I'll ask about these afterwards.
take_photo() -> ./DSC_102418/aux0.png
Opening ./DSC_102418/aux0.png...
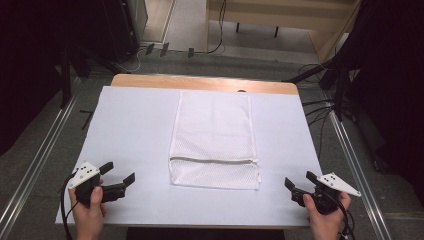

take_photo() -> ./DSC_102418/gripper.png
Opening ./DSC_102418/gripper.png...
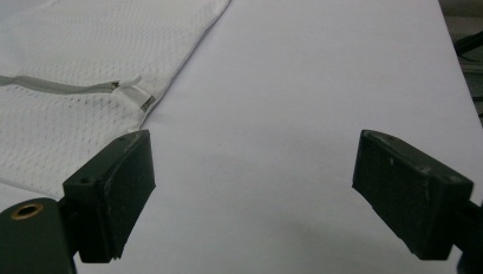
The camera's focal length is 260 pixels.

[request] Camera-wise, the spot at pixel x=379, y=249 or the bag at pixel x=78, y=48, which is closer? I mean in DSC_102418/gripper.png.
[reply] spot at pixel x=379, y=249
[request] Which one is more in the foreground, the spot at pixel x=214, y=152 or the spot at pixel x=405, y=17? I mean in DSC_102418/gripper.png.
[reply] spot at pixel x=214, y=152
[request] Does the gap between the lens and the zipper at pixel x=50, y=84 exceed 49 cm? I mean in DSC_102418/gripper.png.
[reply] nope
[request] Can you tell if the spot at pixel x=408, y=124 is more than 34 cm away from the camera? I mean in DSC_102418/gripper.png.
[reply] nope
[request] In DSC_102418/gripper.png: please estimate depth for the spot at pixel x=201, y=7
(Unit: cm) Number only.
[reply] 30
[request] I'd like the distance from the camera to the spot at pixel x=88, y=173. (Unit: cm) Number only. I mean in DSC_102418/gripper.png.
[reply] 7
